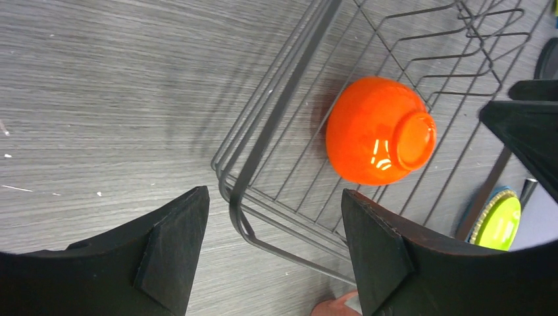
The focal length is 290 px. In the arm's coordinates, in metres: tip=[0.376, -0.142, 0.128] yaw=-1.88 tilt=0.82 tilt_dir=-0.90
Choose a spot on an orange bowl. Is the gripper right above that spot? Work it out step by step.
Orange bowl: pixel (380, 133)
Where the gripper would land: (207, 156)
Offset right in the image ≈ 0.128 m
Offset up in the image ≈ 0.019 m
Image right, in the arm's axes = (cos(yaw), sin(yaw)) = (cos(-1.88), sin(-1.88)) = (-0.304, -0.953)
Image up, in the arm's axes = (-sin(yaw), cos(yaw)) = (0.953, -0.304)
Move = offset right × image right + offset up × image up = 0.128 × (-0.304, -0.953) + 0.019 × (0.953, -0.304) = (-0.021, -0.128) m
Goal = tip + move = (0.376, -0.142) + (-0.021, -0.128) = (0.355, -0.270) m
Distance to move = √((-0.021)² + (-0.128)²) = 0.130 m
Lined up (within 0.02 m)? 0.130 ≥ 0.02, so no
